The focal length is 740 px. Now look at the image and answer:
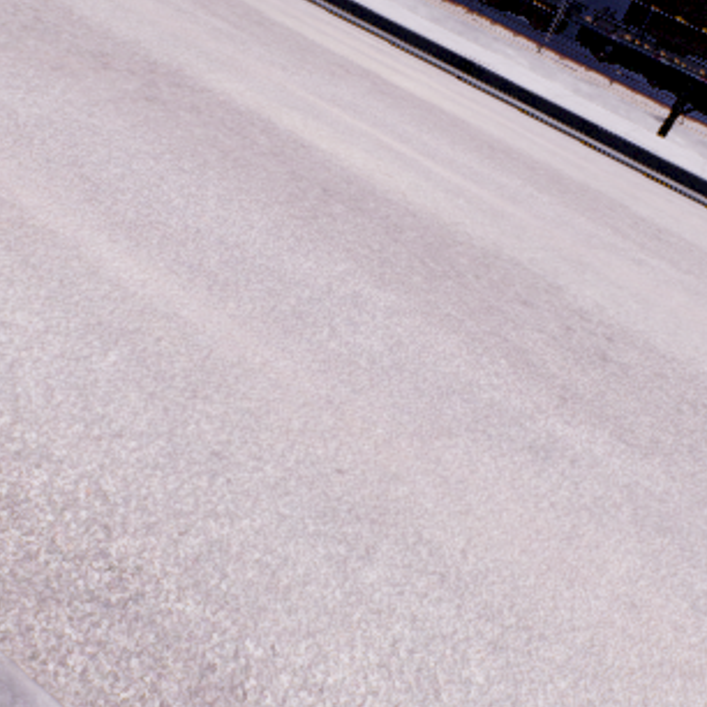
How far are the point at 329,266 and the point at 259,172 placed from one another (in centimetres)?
107

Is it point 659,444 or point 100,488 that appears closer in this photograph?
point 100,488

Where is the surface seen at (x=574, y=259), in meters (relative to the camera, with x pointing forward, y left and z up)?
(5.53, -1.64, 0.70)

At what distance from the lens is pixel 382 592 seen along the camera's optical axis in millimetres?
2069

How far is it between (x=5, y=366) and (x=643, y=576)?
7.30ft

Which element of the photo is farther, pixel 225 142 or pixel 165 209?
pixel 225 142

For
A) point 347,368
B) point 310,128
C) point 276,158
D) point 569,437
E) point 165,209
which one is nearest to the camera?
point 347,368

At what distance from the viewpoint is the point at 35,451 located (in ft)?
6.51

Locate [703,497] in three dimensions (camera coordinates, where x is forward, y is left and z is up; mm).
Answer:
(3270, -1530, -629)

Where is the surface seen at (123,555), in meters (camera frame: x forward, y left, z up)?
(1.83, 0.57, -0.50)

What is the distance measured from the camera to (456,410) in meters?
3.04

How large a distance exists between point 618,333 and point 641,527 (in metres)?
1.95

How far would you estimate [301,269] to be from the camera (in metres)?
3.55

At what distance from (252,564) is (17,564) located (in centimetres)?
58

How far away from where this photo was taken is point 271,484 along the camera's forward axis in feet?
7.37

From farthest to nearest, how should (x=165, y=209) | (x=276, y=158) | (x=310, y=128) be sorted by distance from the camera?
(x=310, y=128)
(x=276, y=158)
(x=165, y=209)

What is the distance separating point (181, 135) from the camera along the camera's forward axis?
174 inches

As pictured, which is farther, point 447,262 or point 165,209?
point 447,262

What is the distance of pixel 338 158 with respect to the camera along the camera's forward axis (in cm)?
529

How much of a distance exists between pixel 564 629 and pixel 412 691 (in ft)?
2.07

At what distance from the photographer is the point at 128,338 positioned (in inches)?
101

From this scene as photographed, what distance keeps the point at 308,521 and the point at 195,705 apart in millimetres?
676

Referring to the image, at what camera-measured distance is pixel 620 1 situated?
2734 cm
